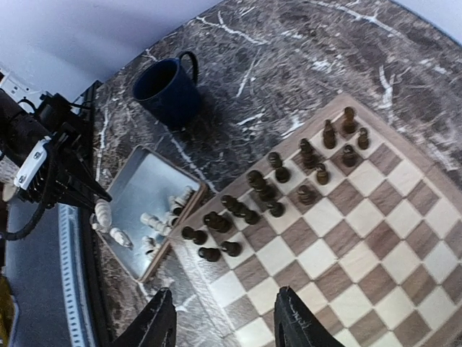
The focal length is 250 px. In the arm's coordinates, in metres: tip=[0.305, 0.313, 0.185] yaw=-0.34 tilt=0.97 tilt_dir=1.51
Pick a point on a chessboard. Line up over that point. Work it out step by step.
Chessboard: at (368, 249)
Going straight down, the gripper lands at: (288, 291)
Gap right in the picture ≈ 0.084 m
Gap up in the picture ≈ 0.030 m
Picture right, in the arm's axes = (cos(yaw), sin(yaw)) = (cos(-0.34), sin(-0.34)) = (0.943, -0.333)
Picture up, in the arm's axes = (-sin(yaw), cos(yaw)) = (0.333, 0.943)
Move = gap right · picture right + gap up · picture up = 0.084 · (0.943, -0.333) + 0.030 · (0.333, 0.943) = (0.089, 0.000) m
Target = tip + move = (0.305, 0.313) + (0.089, 0.000) = (0.394, 0.313) m
Distance to move = √(0.089² + 0.000²) = 0.089 m
Already lined up (within 0.02 m)? 0.089 ≥ 0.02, so no
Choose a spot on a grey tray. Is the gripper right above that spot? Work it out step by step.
Grey tray: at (148, 178)
Going straight down, the gripper lands at: (288, 291)
Gap right in the picture ≈ -0.205 m
Gap up in the picture ≈ 0.172 m
Picture right, in the arm's axes = (cos(yaw), sin(yaw)) = (cos(-0.34), sin(-0.34)) = (0.943, -0.333)
Picture up, in the arm's axes = (-sin(yaw), cos(yaw)) = (0.333, 0.943)
Move = gap right · picture right + gap up · picture up = -0.205 · (0.943, -0.333) + 0.172 · (0.333, 0.943) = (-0.136, 0.230) m
Target = tip + move = (0.305, 0.313) + (-0.136, 0.230) = (0.169, 0.543) m
Distance to move = √((-0.136)² + 0.230²) = 0.267 m
Lined up (within 0.02 m)? 0.267 ≥ 0.02, so no
